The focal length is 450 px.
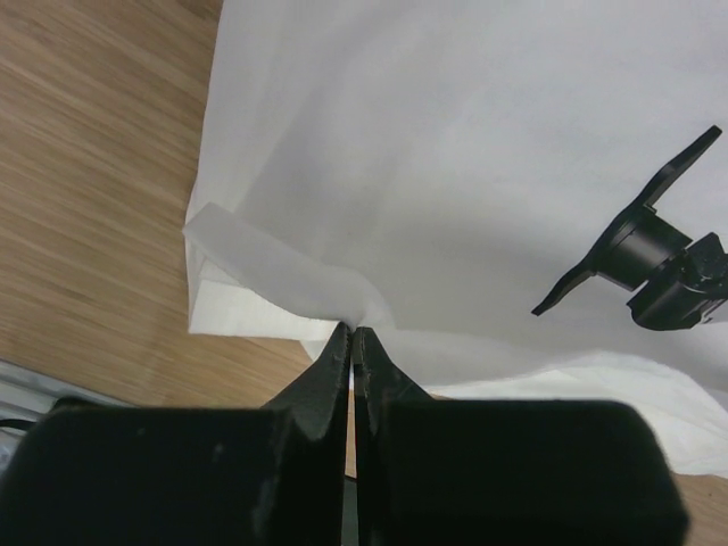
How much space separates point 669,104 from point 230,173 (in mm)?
185

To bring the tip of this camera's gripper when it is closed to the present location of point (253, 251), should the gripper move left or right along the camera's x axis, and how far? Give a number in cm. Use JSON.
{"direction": "left", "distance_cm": 5.1}

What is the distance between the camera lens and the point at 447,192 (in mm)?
205

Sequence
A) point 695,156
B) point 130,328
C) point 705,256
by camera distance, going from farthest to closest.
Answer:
point 130,328 > point 705,256 > point 695,156

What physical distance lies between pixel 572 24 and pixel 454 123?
0.05 meters

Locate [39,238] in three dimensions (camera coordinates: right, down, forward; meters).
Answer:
(-0.158, -0.018, 0.214)

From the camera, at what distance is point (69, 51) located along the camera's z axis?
16.4 centimetres

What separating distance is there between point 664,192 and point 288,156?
0.567 ft

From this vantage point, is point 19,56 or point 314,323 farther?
point 314,323

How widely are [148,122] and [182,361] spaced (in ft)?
0.48

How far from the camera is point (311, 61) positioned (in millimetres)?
168

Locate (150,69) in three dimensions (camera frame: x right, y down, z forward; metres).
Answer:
(-0.082, -0.078, 0.168)

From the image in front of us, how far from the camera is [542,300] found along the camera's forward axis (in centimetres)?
24.4

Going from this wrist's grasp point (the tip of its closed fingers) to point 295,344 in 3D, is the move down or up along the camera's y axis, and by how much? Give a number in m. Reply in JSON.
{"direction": "down", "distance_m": 0.022}

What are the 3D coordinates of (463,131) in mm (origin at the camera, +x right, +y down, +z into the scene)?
(41, -60, 187)

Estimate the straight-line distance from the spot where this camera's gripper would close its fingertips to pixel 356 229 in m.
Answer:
0.08

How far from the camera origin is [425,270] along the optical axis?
232mm

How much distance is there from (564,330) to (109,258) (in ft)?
0.82

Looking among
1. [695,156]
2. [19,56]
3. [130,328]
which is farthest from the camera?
[130,328]

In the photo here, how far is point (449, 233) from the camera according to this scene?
21.8 centimetres

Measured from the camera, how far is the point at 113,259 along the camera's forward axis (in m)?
0.22

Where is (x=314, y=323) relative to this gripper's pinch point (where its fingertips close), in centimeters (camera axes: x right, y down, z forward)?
(-2.5, 0.8, 9.8)

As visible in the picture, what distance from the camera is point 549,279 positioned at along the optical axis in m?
0.23

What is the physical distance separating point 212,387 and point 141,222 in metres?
0.12

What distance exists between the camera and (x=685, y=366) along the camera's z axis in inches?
10.91

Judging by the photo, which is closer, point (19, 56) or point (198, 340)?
point (19, 56)
